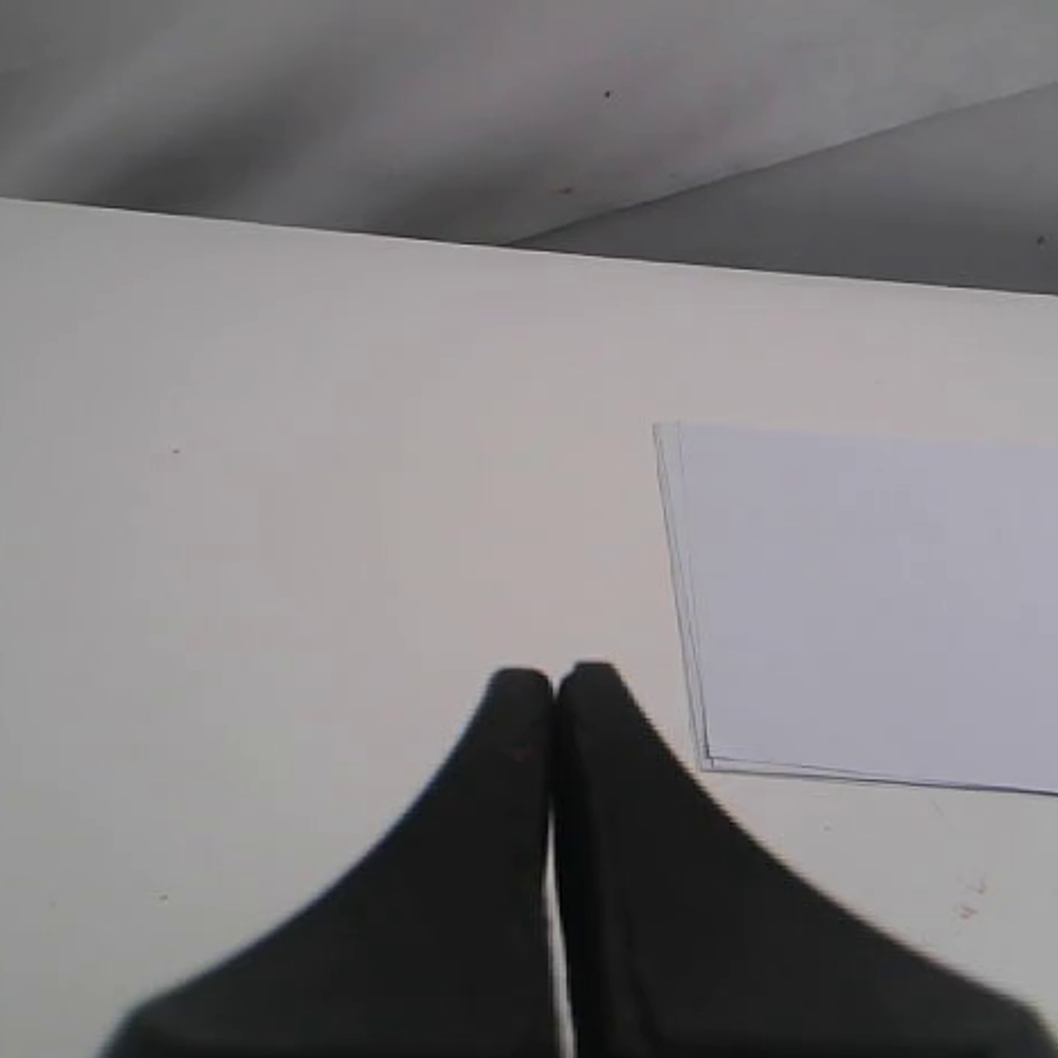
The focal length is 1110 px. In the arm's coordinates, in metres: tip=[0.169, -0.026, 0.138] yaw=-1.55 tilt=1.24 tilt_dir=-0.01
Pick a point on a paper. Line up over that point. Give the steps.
Paper: at (979, 610)
Spot straight below the gripper: below the picture
Gap right in the picture ≈ 0.182 m
Gap up in the picture ≈ 0.227 m
Picture right, in the arm's axes = (cos(yaw), sin(yaw)) = (cos(-1.55), sin(-1.55)) = (0.021, -1.000)
Picture up, in the arm's axes = (-sin(yaw), cos(yaw)) = (1.000, 0.021)
Move = gap right × picture right + gap up × picture up = 0.182 × (0.021, -1.000) + 0.227 × (1.000, 0.021) = (0.231, -0.177) m
Goal = tip + move = (0.169, -0.026) + (0.231, -0.177) = (0.400, -0.203) m
Length of the move = √(0.231² + (-0.177)²) = 0.291 m
Already lined up (within 0.02 m)? 0.291 ≥ 0.02, so no
